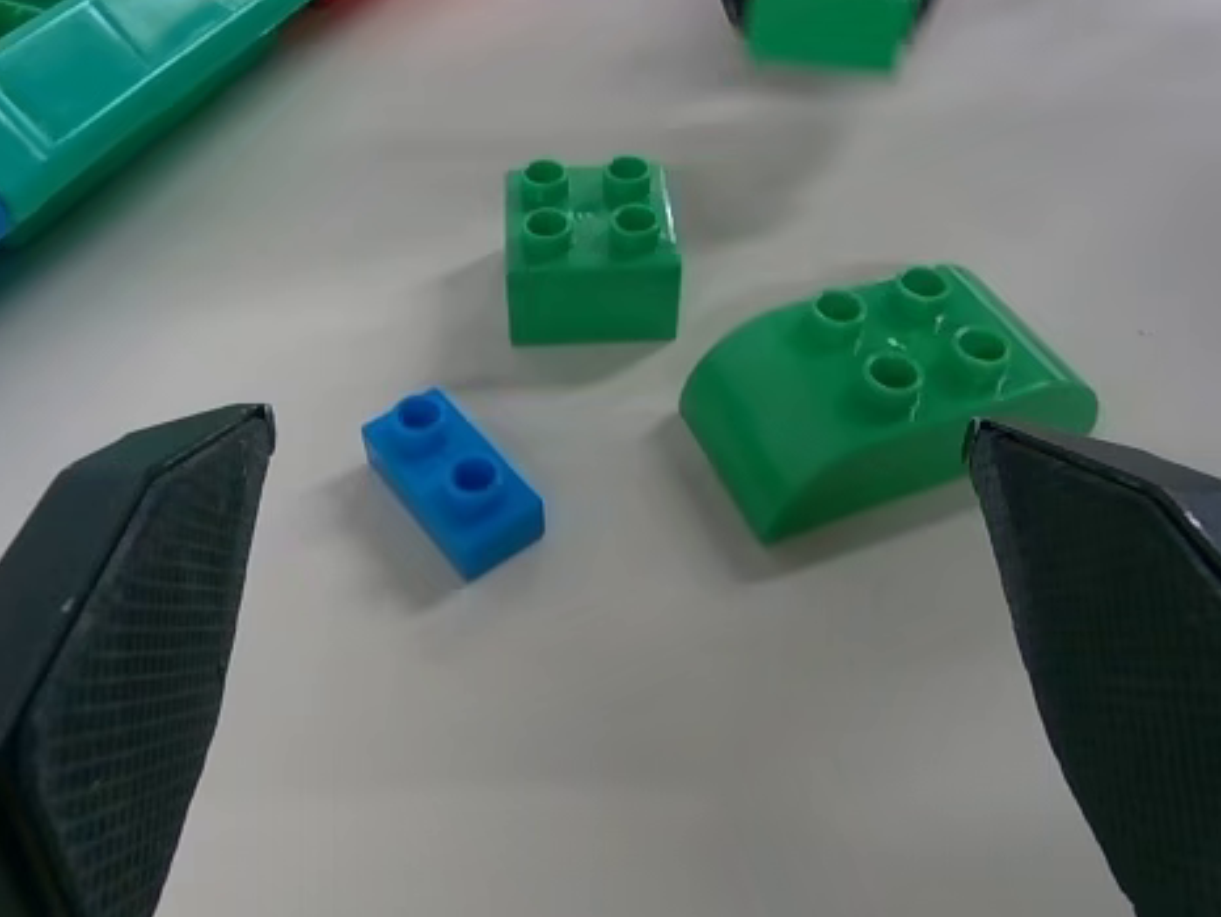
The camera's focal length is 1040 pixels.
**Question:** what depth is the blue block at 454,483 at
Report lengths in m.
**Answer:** 0.157m, roughly.

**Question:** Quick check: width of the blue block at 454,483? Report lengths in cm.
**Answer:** Probably around 1.7cm.

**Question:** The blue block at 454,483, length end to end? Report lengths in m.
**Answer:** around 0.031m

